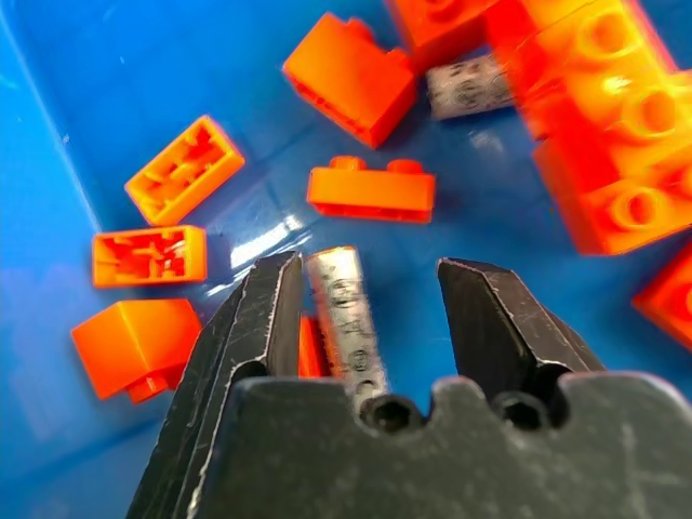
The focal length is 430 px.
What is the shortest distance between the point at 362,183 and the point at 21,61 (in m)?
0.129

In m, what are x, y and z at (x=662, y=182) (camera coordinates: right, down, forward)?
(0.061, -0.015, 0.080)

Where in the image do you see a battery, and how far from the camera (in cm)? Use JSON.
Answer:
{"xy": [347, 319], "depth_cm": 10.4}

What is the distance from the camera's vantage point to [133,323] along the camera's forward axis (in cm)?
9.7

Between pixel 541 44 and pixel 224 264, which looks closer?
pixel 541 44

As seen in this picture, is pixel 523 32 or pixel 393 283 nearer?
pixel 523 32

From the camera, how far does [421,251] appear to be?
4.48 inches

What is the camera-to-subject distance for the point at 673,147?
0.243 feet

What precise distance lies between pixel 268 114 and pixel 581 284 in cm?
9.8

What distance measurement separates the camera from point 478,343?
0.086 meters

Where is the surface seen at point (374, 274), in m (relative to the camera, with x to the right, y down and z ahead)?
(0.009, 0.004, 0.116)

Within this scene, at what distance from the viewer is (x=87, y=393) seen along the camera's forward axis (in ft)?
0.323

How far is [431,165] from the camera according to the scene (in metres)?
0.116

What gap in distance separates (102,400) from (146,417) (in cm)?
1.2

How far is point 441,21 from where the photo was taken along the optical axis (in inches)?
3.86

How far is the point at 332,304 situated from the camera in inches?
4.16
